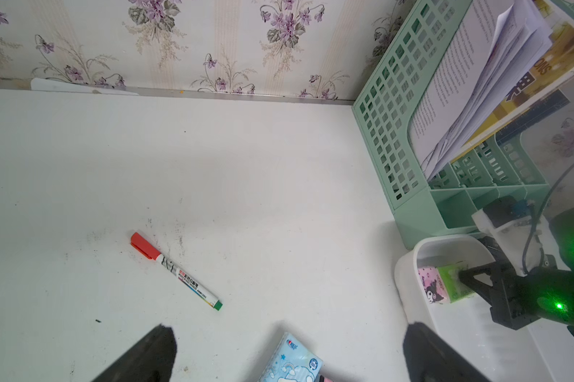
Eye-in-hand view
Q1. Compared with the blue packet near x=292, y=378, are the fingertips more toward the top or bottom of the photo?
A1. The fingertips are closer to the top edge than the blue packet near x=292, y=378.

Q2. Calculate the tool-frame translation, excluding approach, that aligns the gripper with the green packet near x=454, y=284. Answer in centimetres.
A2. Aligning the claw with the green packet near x=454, y=284 in the gripper frame takes 26.0 centimetres to the right and 20.4 centimetres down.

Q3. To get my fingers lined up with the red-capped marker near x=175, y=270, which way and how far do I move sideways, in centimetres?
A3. Roughly 14.8 centimetres to the left for the red-capped marker near x=175, y=270.

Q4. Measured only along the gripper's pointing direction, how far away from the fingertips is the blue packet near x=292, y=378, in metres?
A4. It's 0.098 metres.

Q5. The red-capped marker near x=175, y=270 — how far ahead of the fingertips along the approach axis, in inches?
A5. Looks like 6.9 inches.

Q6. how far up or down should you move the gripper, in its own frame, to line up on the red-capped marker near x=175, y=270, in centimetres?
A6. For the arm to point straight at the red-capped marker near x=175, y=270, its up/down shift in the gripper's frame is 13.1 centimetres down.

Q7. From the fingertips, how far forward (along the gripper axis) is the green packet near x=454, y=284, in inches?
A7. Roughly 8.9 inches.

